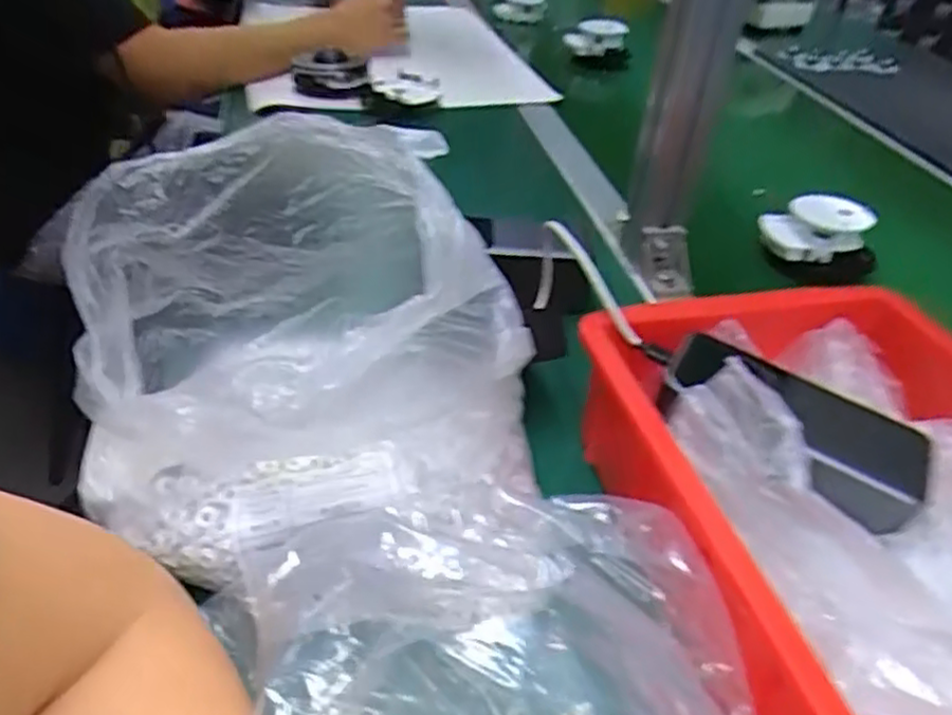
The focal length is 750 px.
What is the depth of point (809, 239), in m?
0.61
